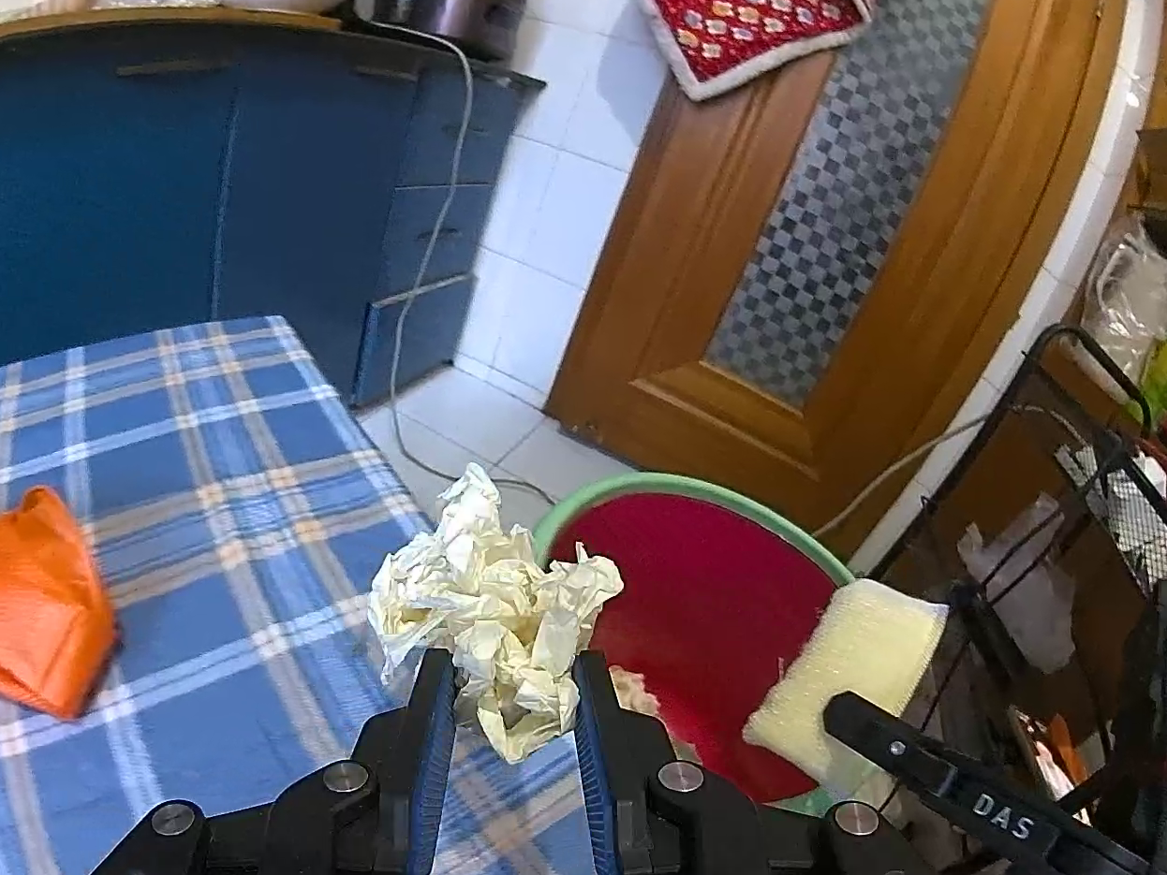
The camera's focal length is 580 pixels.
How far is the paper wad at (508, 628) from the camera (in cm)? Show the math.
Actual span ≈ 4.6 cm
Opposite edges: (400, 550), (570, 672)
Span in pixels = √((570 - 400)² + (672 - 550)²) = 209 px
Depth = focal length · actual span / span in pixels = 580 · 4.6 / 209 = 12.8 cm
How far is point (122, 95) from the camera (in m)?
0.368
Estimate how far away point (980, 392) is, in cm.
93.0
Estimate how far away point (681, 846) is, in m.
0.068
